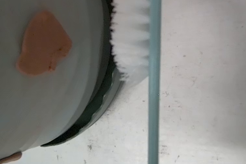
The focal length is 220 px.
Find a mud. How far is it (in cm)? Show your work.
Position in the image: (44, 44)
Opposite edges: (19, 71), (60, 23)
Size in pixels = √((60 − 19)² + (71 − 23)²) = 63 px
Real size ≈ 3.9 cm
Depth = focal length × real size ÷ size in pixels = 220 × 3.9 ÷ 63 = 13.6 cm
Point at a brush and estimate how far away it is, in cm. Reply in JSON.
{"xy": [154, 83], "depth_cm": 7.8}
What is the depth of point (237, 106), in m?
0.153
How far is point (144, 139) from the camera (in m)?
0.188
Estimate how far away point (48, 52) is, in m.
0.142
